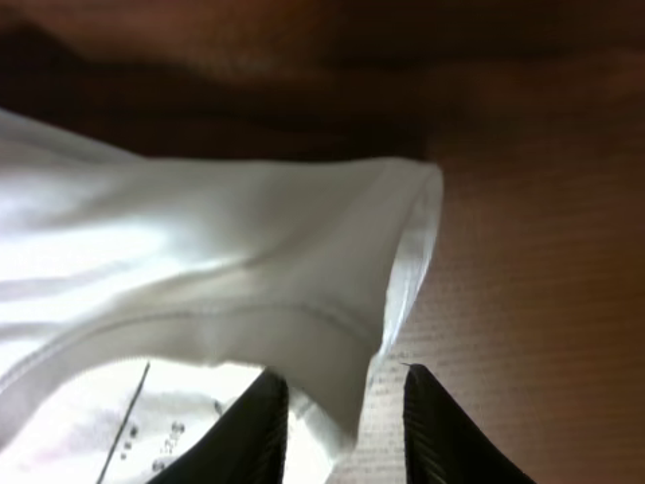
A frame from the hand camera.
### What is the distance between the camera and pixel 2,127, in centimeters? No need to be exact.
The camera sees pixel 2,127 at a depth of 15 centimeters.

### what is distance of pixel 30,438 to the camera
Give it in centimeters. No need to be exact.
The distance from the camera to pixel 30,438 is 13 centimeters.

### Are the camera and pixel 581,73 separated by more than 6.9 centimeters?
Yes

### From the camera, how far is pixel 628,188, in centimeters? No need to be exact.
From the viewpoint of this photo, pixel 628,188 is 14 centimeters away.

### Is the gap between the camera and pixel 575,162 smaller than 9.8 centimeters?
No

